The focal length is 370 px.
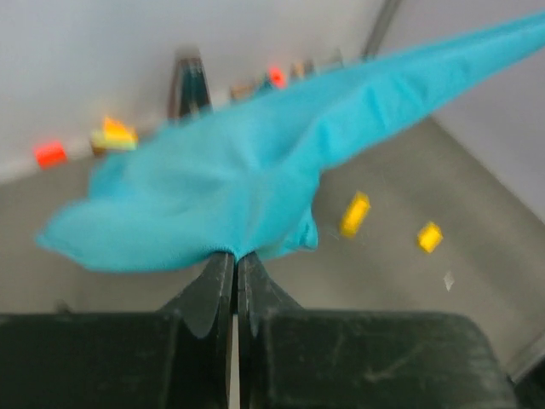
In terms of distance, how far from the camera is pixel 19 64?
1.696ft

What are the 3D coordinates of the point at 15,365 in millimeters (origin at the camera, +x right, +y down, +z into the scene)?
(-22, 14, 29)

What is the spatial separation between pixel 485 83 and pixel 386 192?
1.051 feet

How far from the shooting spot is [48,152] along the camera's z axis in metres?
0.661

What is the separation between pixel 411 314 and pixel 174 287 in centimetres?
58.9

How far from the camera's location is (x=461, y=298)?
0.668 metres

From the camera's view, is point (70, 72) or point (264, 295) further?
point (70, 72)

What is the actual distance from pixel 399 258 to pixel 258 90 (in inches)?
18.72

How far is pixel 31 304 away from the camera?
530 millimetres

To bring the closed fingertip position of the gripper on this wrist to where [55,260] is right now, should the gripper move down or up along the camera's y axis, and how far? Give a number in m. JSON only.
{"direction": "down", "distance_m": 0.073}

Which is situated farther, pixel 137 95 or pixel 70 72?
pixel 137 95

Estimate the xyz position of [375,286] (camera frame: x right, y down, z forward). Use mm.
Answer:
(176, 142, 651)

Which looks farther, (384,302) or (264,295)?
(384,302)

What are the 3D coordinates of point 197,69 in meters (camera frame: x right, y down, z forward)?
(-0.122, -0.219, 0.588)

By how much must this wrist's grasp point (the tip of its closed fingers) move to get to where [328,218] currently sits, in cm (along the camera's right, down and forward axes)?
(12.0, 0.8, 55.8)

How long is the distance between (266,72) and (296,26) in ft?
0.383

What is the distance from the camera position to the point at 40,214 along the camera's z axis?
60.9 centimetres

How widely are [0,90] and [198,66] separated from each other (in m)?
0.310

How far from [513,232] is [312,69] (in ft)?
1.833

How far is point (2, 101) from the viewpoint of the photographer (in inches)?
21.36

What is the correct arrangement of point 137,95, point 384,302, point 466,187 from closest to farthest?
point 384,302, point 137,95, point 466,187

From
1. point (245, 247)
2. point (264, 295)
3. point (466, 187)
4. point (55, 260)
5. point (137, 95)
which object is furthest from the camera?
point (466, 187)

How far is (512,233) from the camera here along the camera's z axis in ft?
2.513

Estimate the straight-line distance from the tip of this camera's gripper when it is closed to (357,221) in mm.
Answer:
568

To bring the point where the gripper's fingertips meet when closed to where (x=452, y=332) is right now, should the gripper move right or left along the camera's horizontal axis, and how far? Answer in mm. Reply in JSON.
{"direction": "right", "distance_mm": 33}

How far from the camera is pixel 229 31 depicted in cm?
70.5

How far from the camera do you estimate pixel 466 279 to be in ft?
2.270
